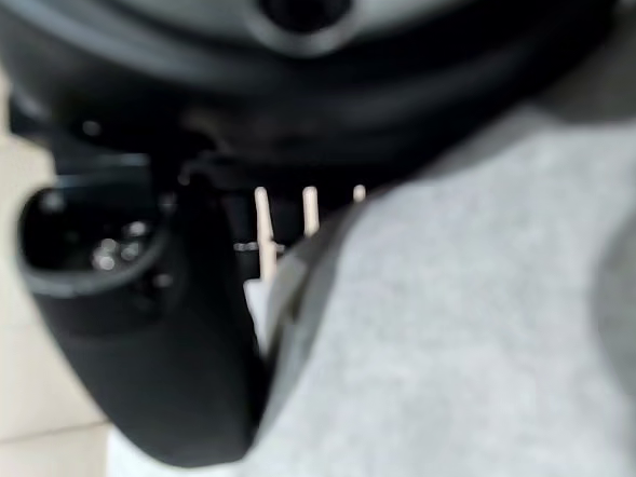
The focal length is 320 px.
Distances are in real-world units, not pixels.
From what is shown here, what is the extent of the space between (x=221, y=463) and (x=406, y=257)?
0.245 ft

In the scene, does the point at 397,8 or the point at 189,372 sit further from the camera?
the point at 189,372

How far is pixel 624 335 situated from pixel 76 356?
0.09 meters

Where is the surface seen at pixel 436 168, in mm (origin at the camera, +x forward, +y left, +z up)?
(71, -26, 15)

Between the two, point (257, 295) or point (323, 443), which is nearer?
point (323, 443)

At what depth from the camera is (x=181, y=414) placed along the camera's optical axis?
7.5cm

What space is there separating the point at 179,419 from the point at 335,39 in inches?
3.32

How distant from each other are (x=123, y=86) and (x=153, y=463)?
133 millimetres

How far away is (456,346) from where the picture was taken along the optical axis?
6.2 cm

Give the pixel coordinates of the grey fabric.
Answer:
(469, 357)

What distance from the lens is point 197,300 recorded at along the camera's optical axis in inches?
2.46

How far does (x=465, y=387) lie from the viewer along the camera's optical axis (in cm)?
7.6

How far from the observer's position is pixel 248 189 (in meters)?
0.09

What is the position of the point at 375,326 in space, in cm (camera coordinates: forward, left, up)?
(7.0, -1.3, -1.9)

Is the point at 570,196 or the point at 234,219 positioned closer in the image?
the point at 570,196

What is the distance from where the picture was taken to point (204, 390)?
0.07 meters

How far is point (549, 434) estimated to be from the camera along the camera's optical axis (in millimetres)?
50

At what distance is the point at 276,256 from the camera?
0.426ft
